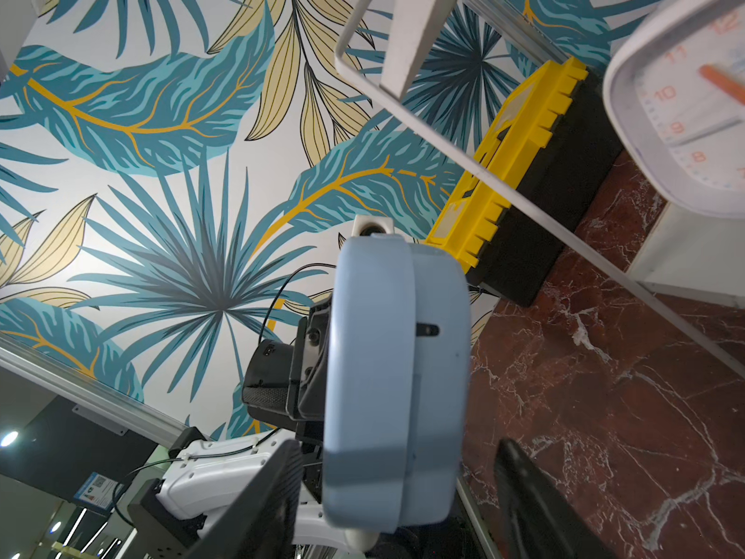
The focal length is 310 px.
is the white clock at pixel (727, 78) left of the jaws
Nope.
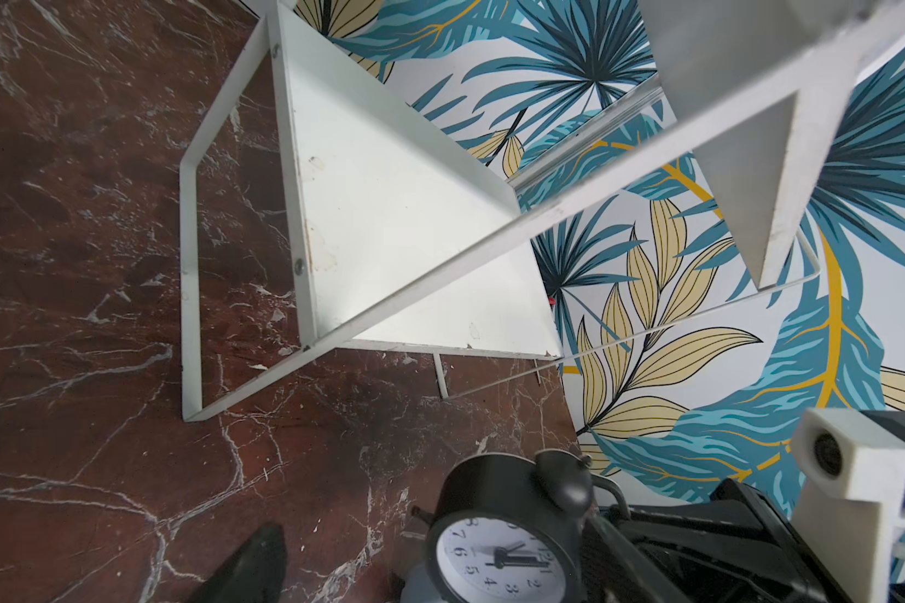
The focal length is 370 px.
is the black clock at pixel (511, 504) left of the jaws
Nope.
